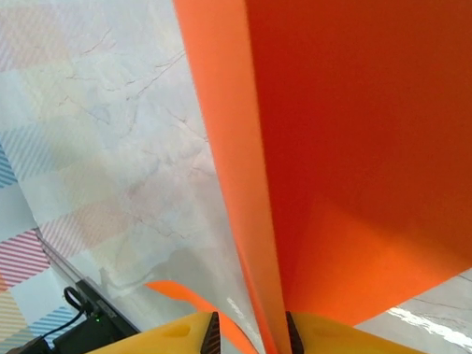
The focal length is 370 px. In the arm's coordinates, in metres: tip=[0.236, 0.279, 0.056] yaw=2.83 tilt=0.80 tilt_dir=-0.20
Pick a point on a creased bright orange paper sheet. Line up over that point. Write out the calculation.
Creased bright orange paper sheet: at (356, 85)
Going straight down, the gripper lands at: (352, 245)
Offset right in the image ≈ 0.003 m
Offset up in the image ≈ 0.056 m
Image right, in the arm's axes = (cos(yaw), sin(yaw)) = (cos(2.83), sin(2.83)) = (-0.952, 0.307)
Image up, in the arm's axes = (-sin(yaw), cos(yaw)) = (-0.307, -0.952)
Move = offset right × image right + offset up × image up = 0.003 × (-0.952, 0.307) + 0.056 × (-0.307, -0.952) = (-0.020, -0.052) m
Target = tip + move = (0.236, 0.279) + (-0.020, -0.052) = (0.216, 0.227) m
Length of the move = √((-0.020)² + (-0.052)²) = 0.056 m
Lined up before the move (within 0.02 m)? 0.056 ≥ 0.02, so no
